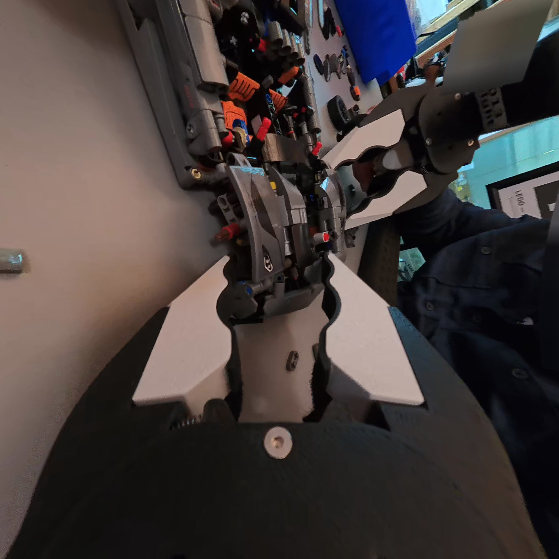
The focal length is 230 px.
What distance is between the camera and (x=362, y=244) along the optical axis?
34.7 centimetres

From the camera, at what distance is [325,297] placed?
10.6cm

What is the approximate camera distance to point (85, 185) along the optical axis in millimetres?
101

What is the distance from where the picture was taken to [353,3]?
1.419ft

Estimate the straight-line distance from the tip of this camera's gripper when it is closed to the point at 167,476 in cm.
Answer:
12.1

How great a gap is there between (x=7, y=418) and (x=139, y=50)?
162mm

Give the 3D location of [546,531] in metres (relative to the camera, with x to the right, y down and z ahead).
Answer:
(0.261, 0.247, 0.230)

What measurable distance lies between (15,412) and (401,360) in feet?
0.406

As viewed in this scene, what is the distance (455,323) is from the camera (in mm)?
368

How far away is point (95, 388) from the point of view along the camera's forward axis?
63mm

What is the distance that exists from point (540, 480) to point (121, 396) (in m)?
0.415

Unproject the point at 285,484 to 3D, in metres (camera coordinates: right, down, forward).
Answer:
(0.001, 0.038, 0.043)

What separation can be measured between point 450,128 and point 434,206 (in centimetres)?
21.6

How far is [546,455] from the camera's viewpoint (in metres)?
0.256

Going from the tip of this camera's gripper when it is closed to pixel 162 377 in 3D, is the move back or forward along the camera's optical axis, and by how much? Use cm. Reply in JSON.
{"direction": "back", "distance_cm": 8.6}

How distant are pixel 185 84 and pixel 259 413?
0.598ft

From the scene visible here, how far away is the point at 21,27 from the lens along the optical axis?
0.305ft

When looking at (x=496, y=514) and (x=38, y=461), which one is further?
(x=38, y=461)

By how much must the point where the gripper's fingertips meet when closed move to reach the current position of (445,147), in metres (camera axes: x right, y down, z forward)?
(0.150, -0.104, 0.060)

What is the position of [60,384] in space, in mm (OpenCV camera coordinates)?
(-79, 38, 85)

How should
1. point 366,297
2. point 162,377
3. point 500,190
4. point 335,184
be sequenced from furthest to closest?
point 500,190 > point 335,184 > point 366,297 > point 162,377

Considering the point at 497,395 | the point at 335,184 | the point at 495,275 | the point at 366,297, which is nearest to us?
the point at 366,297

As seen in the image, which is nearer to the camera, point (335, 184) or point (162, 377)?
point (162, 377)

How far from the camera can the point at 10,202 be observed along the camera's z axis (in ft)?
0.272

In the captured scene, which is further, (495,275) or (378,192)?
(495,275)

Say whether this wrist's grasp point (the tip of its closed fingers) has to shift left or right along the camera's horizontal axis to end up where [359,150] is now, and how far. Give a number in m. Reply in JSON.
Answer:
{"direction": "right", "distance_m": 0.070}

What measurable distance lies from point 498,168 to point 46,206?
5007 millimetres
